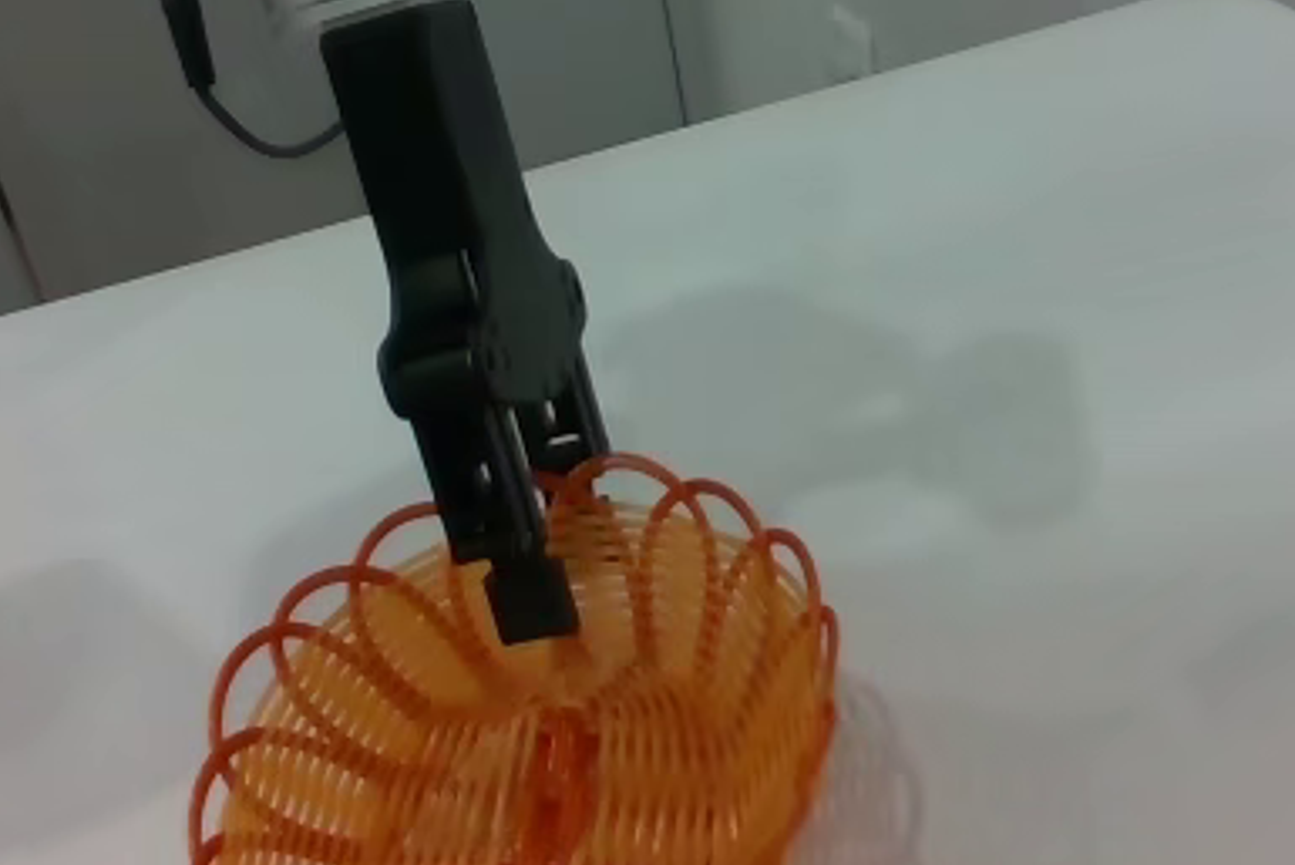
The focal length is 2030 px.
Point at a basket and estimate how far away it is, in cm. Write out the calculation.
Location: (475, 853)
Edges: (205, 762), (817, 789)
Apparent span = √((817 - 205)² + (789 - 762)²) = 613 px
Real span ≈ 13.3 cm
Depth = focal length · real span / apparent span = 2030 · 13.3 / 613 = 44.0 cm
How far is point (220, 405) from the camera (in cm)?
67.8
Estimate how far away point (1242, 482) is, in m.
0.57
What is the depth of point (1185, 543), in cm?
54.8
